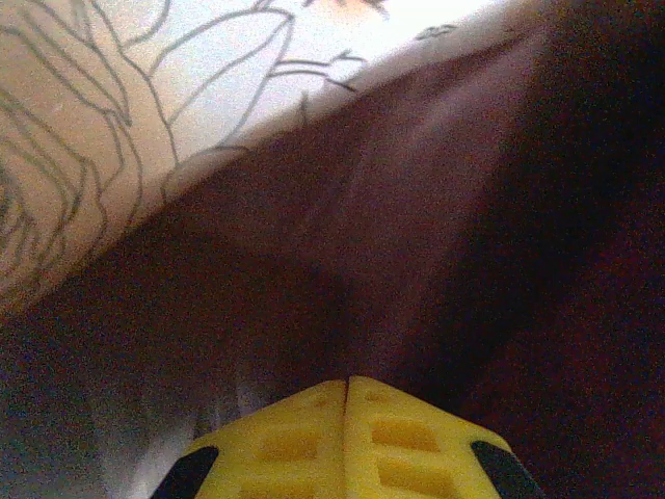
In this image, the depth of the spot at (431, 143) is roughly 8.2 centimeters.
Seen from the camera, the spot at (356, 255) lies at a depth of 8.5 centimeters.
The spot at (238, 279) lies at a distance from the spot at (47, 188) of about 3.1 centimeters.
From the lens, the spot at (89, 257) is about 4.7 centimeters away.
